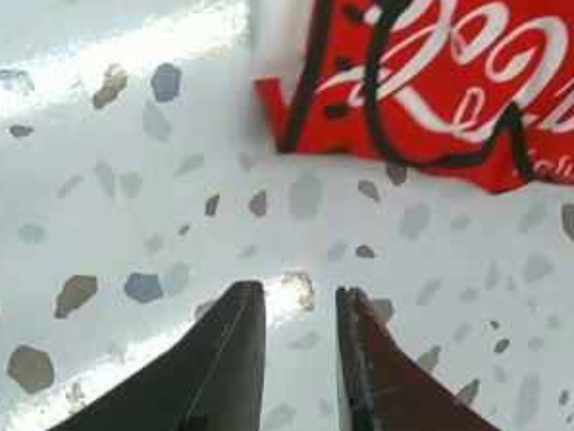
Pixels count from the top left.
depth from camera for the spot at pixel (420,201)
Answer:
about 354 mm
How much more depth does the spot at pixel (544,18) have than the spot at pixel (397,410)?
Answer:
about 228 mm
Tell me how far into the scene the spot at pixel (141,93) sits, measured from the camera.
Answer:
about 297 mm
